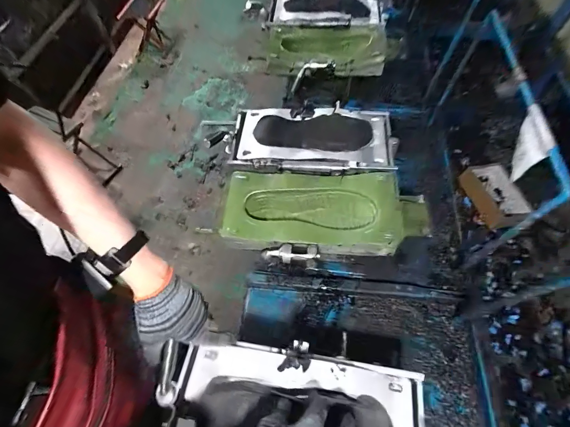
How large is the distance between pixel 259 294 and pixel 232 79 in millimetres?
2108

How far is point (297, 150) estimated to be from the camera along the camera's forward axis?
0.74m

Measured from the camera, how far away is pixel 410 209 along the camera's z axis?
651 mm

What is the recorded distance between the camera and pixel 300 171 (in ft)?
2.38

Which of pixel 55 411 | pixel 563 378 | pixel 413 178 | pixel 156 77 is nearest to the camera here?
pixel 55 411

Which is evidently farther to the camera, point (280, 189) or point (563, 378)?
point (563, 378)

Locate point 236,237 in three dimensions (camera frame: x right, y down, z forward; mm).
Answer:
(-101, 50, 643)

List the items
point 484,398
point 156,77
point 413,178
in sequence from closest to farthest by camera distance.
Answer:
point 484,398 < point 413,178 < point 156,77

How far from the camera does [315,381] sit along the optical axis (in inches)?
19.40

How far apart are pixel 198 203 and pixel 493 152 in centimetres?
181.5

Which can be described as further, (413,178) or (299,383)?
(413,178)

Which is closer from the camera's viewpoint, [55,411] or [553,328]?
[55,411]

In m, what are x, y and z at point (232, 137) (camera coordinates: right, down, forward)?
(-0.140, -0.204, 0.825)

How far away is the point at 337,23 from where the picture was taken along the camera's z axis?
984 mm

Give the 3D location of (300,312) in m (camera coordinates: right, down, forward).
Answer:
(0.036, 0.231, 0.720)

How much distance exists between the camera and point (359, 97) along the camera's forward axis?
1067mm

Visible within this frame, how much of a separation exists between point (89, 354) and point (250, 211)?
1.294 ft

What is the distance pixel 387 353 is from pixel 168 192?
156.0 centimetres

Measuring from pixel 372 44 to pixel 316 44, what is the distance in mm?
177

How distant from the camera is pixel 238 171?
730 mm

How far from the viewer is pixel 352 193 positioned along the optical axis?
0.69 meters

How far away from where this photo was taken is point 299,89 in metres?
1.18

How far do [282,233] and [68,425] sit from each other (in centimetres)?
43.2
